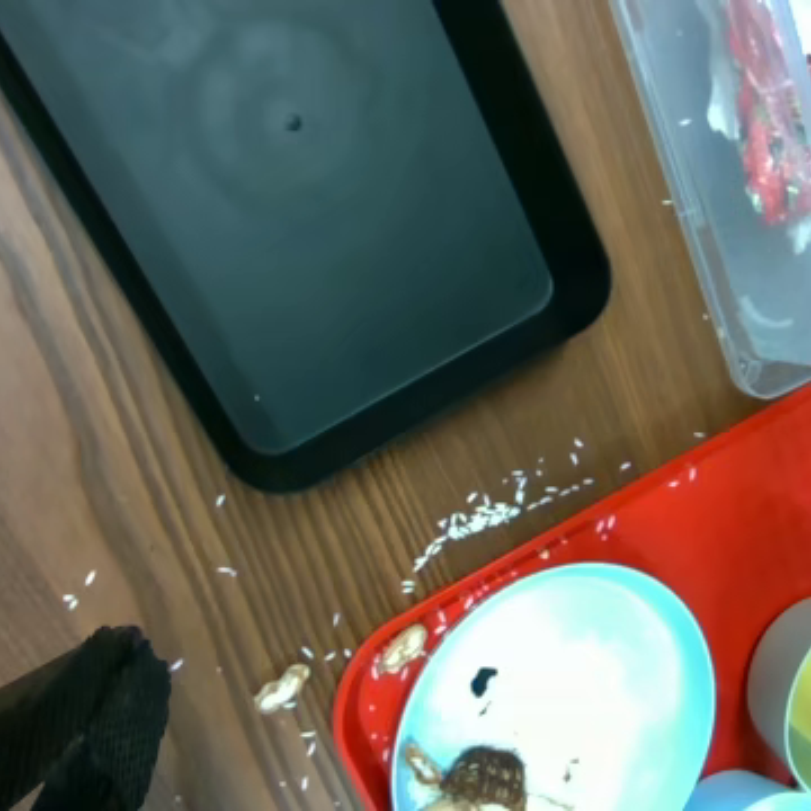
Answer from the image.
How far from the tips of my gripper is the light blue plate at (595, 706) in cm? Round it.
33cm
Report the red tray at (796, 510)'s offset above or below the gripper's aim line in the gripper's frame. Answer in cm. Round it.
18cm down
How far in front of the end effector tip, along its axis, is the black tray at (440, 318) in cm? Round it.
26cm
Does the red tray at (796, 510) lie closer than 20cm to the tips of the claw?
no
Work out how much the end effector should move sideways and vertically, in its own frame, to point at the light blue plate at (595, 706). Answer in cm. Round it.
4cm to the right, 24cm down
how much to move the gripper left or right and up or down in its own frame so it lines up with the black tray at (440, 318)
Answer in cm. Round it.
3cm to the left, 4cm down
